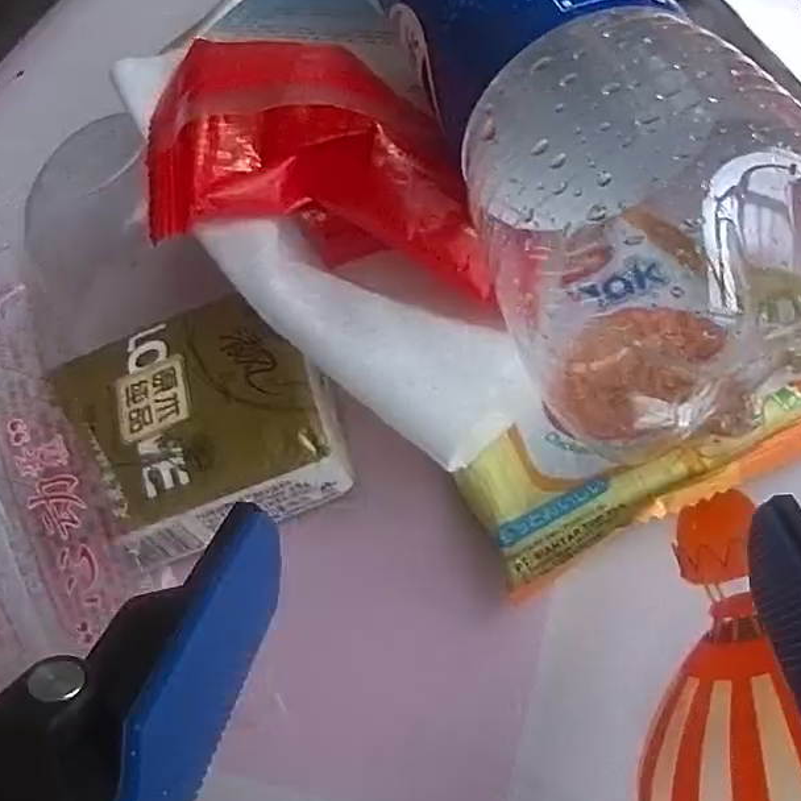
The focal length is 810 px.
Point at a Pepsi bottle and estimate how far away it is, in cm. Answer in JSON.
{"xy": [580, 70], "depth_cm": 13.7}
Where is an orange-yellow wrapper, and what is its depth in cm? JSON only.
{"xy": [633, 492], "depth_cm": 16.0}
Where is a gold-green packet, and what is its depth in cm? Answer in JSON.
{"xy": [204, 413], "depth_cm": 16.6}
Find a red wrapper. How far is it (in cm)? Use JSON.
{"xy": [290, 162], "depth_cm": 17.6}
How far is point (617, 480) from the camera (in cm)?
16.2
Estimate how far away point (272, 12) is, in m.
0.274
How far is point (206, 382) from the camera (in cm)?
17.0
